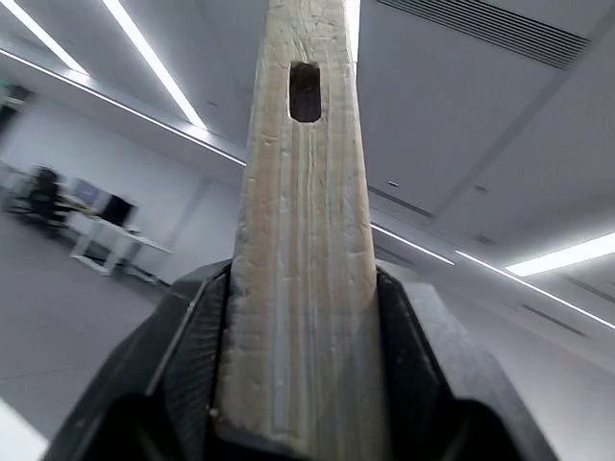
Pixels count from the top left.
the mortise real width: 1.2 cm
